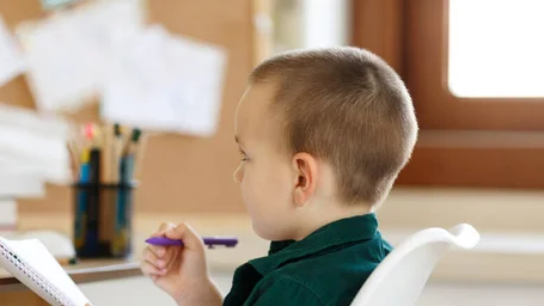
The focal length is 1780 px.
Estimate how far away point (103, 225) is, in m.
2.104
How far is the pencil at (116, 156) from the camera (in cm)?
212.0
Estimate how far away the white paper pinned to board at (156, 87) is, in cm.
262.2
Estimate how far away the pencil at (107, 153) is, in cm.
212.0
